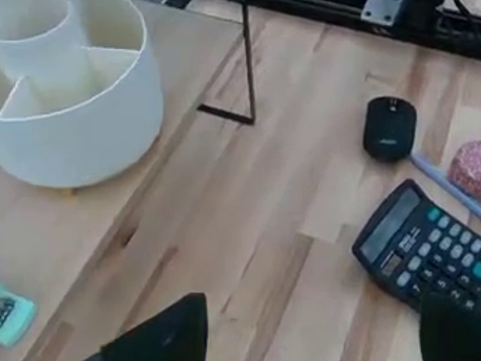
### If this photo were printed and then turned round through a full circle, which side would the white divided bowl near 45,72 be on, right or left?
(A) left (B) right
(A) left

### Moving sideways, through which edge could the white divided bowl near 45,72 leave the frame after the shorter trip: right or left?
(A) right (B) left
(B) left

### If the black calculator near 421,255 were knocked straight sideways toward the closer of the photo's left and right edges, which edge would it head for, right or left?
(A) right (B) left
(A) right

